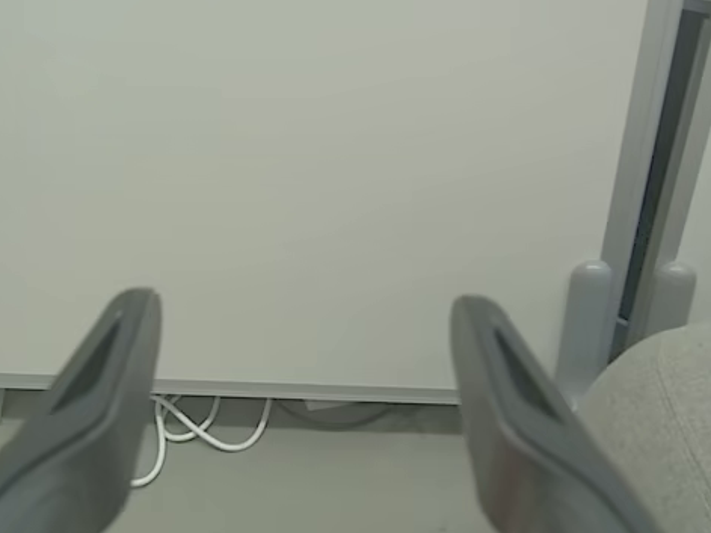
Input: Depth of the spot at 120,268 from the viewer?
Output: Approx. 75.2 cm.
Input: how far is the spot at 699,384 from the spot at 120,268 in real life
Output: Approx. 55.8 cm.
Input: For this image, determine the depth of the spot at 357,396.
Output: Approx. 81.9 cm.
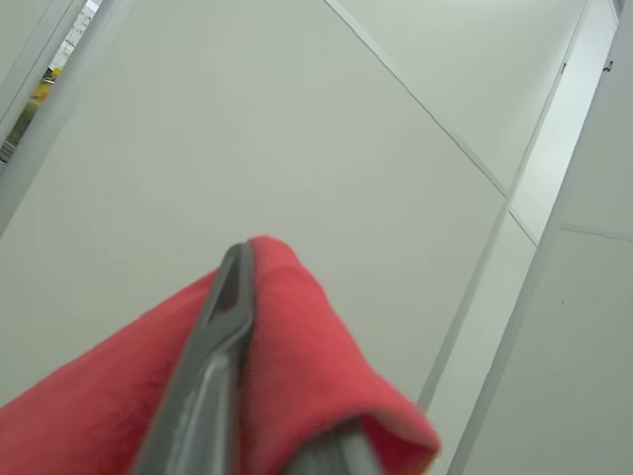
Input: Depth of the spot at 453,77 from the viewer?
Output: Approx. 94.1 cm.
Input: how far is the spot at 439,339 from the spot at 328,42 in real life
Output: Approx. 79.5 cm.
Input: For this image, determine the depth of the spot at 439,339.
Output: Approx. 117.4 cm.
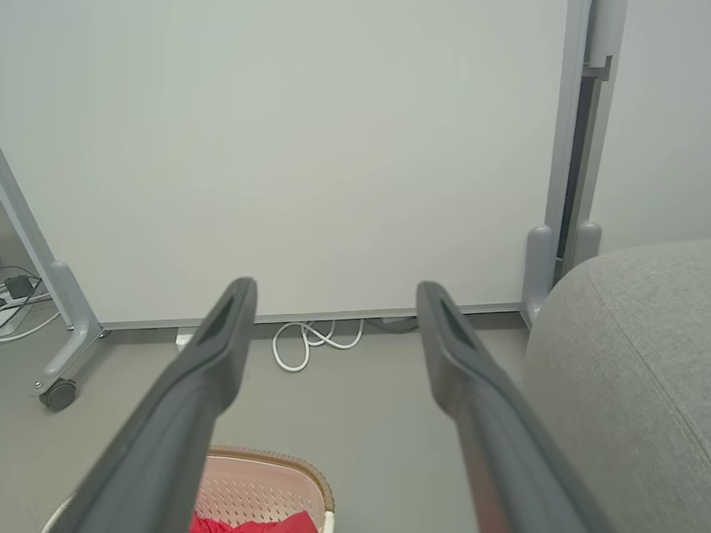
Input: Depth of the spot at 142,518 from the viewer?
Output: Approx. 5.3 cm.
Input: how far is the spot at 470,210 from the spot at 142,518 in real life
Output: Approx. 69.6 cm.
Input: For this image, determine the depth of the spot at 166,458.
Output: Approx. 6.1 cm.
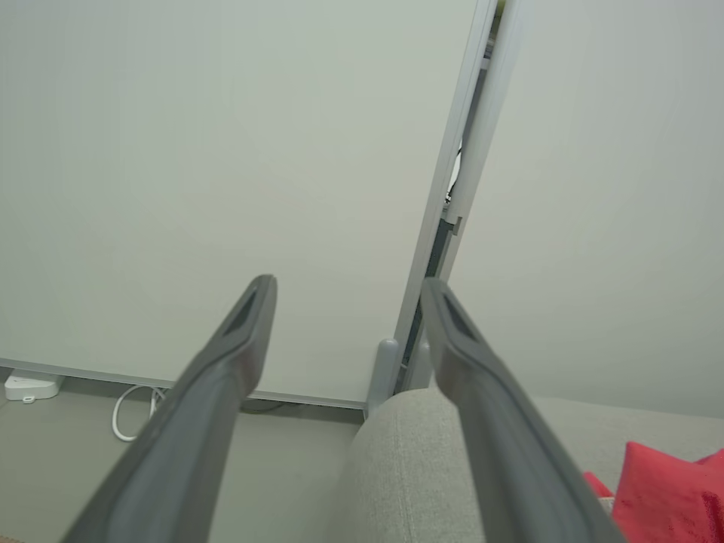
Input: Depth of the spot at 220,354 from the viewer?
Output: Approx. 7.6 cm.
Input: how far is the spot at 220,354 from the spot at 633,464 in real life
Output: Approx. 28.1 cm.
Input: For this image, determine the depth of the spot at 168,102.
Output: Approx. 54.3 cm.
